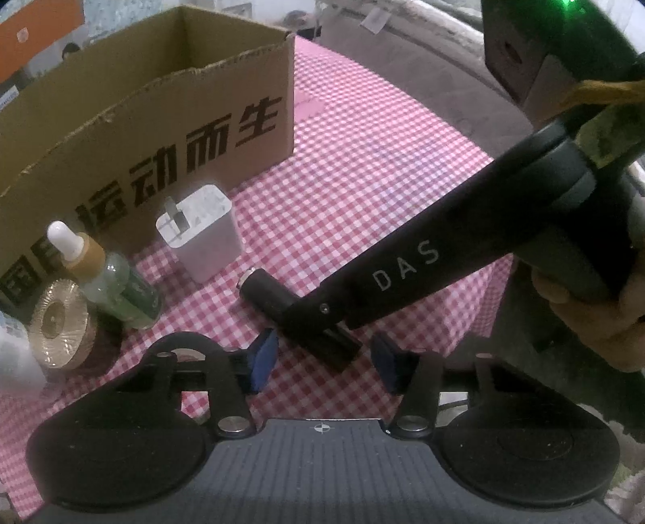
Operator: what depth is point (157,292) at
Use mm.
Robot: The camera is 167 mm from point (157,292).
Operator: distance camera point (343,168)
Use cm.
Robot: The camera is 23.3 cm from point (343,168).
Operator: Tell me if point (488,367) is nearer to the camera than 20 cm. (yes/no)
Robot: Yes
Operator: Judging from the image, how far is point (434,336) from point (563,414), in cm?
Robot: I get 12.0 cm.
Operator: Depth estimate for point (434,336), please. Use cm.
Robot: 17.3 cm or so.
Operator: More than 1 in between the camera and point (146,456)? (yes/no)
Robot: Yes
